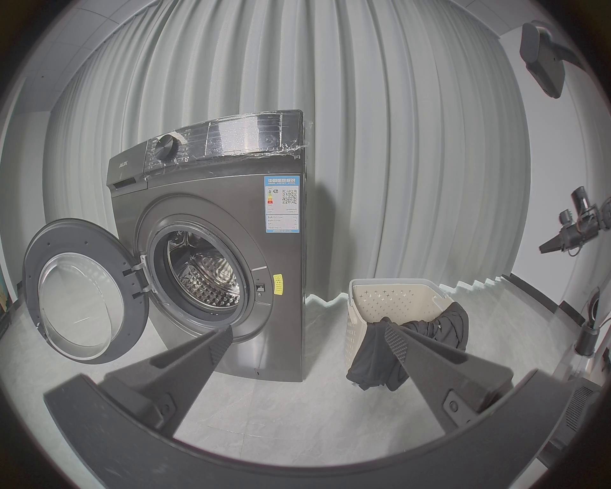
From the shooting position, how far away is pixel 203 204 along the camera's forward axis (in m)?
0.318

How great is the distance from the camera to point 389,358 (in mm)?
393

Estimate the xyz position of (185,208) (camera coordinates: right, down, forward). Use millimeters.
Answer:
(-274, -83, 324)

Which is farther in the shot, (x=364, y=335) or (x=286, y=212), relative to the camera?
(x=364, y=335)

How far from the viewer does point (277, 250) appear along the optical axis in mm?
341

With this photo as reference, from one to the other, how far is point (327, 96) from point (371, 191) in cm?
55.8

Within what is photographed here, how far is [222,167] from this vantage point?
0.929 ft

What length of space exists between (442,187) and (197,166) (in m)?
1.200

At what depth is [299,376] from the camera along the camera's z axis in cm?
50.5

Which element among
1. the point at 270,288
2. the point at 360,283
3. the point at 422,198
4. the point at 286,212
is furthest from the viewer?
the point at 422,198

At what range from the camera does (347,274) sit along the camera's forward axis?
3.399 feet

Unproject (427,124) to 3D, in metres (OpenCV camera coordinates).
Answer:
(0.718, -0.702, 0.694)

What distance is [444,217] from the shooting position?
0.878 metres

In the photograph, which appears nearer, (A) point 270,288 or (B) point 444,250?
(A) point 270,288

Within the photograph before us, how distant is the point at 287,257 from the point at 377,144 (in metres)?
0.783

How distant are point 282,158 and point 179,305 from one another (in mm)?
529

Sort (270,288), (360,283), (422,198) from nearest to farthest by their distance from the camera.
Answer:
(270,288) → (360,283) → (422,198)

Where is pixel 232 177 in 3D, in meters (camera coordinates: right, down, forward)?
(-0.141, -0.129, 0.292)

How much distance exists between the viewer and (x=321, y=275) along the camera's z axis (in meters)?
0.981

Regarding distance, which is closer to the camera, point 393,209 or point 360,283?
point 360,283

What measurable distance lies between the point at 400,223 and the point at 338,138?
574 millimetres

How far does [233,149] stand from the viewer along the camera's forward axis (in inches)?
10.54

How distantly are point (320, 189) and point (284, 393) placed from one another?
93.7cm
